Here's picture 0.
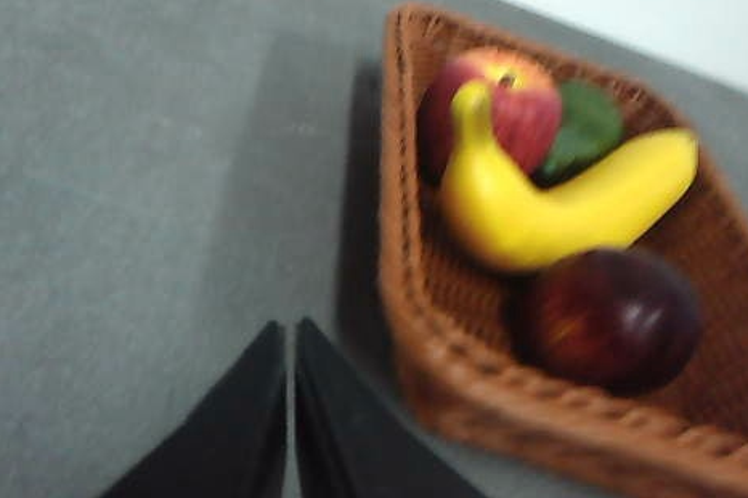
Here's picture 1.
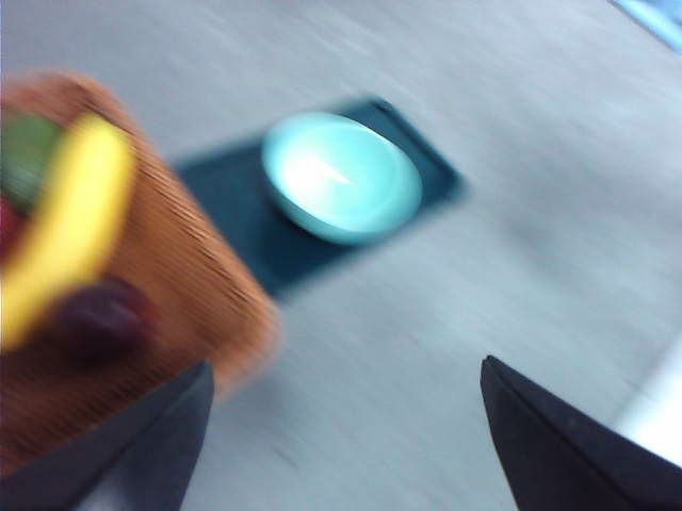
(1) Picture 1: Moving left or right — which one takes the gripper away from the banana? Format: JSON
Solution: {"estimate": "right"}
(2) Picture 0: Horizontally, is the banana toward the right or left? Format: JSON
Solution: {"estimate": "right"}
